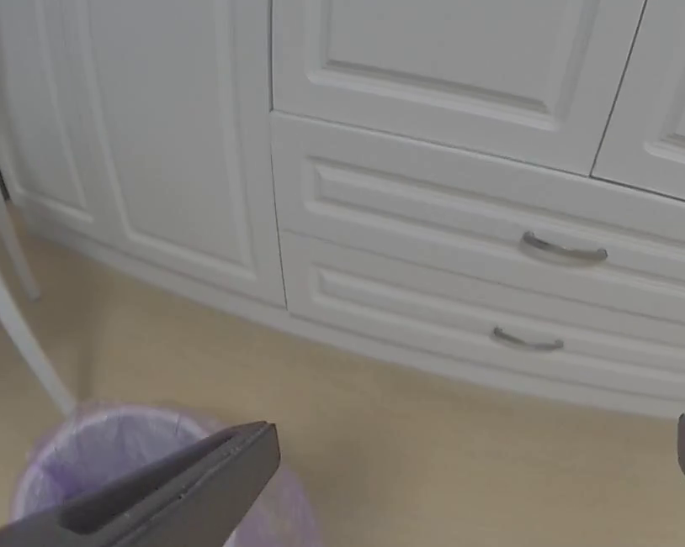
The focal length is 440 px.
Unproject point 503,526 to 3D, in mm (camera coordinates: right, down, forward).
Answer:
(210, 374, 566)

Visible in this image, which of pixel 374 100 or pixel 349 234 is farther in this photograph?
pixel 349 234

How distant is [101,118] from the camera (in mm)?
684

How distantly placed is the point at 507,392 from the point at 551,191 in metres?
0.422

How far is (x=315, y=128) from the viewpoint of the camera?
0.525m

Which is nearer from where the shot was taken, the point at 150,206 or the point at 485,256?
the point at 485,256

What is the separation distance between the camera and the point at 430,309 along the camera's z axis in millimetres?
653

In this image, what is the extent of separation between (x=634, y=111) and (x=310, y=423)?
646 mm

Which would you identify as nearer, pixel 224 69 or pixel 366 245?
pixel 224 69

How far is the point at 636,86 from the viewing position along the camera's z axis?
34.5 centimetres

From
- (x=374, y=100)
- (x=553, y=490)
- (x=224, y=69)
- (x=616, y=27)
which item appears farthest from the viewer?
(x=553, y=490)

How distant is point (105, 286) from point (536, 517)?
3.041 feet

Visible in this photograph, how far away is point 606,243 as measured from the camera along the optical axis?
46.0 cm

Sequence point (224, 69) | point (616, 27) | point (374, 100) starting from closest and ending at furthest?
point (616, 27)
point (374, 100)
point (224, 69)

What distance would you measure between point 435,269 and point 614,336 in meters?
0.284

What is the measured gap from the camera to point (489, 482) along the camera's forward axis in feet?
2.027

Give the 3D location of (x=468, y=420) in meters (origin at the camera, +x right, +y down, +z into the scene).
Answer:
(0.200, 0.251, 0.702)

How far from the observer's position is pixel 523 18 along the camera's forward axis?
0.354m

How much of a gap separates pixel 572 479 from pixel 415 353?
1.092 ft

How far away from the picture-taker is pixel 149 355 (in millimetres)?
816

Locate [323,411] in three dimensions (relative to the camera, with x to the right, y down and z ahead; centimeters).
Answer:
(-3.6, 22.7, 73.2)

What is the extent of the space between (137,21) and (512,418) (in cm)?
83.7

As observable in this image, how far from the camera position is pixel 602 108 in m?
0.374
